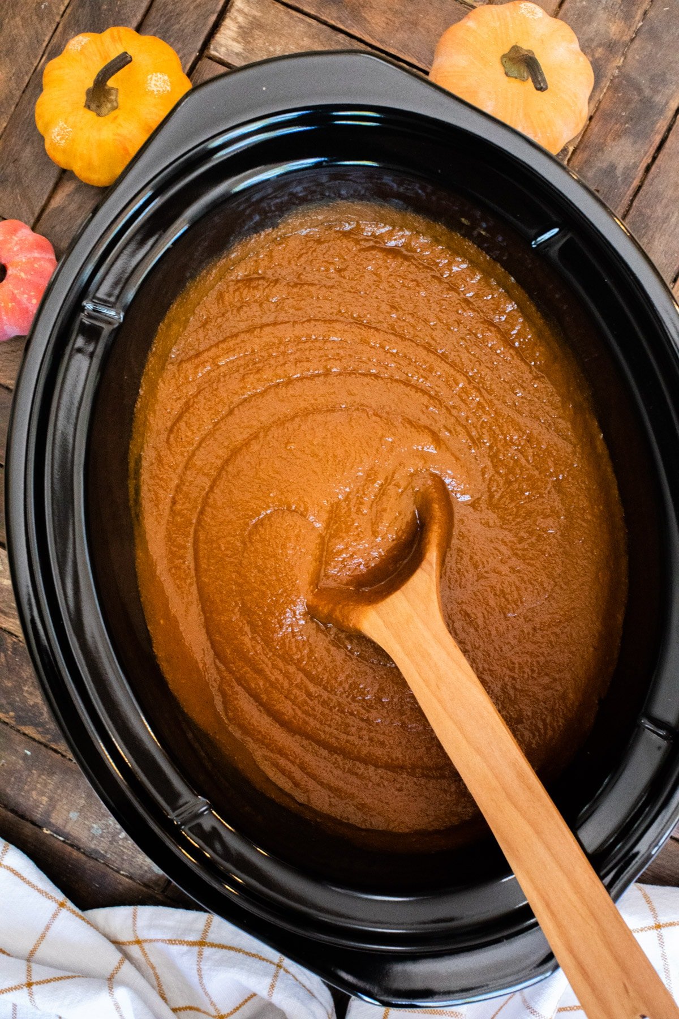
[request] hey which is further back, the spot at pixel (x=330, y=106) or the pumpkin stem at pixel (x=105, y=91)
[reply] pumpkin stem at pixel (x=105, y=91)
[request] Judging from the image, how far is the yellow mini pumpkin at pixel (x=107, y=101) from the pumpkin stem at pixel (x=105, y=91), in cm?
[reply] 0.4
[request] Say the depth of the pumpkin butter at pixel (x=339, y=483). Answer in cm.
[reply] 38.2
[request] In this picture, how far from the camera is the yellow mini pumpkin at pixel (x=107, y=101), in cm?
[reply] 42.6
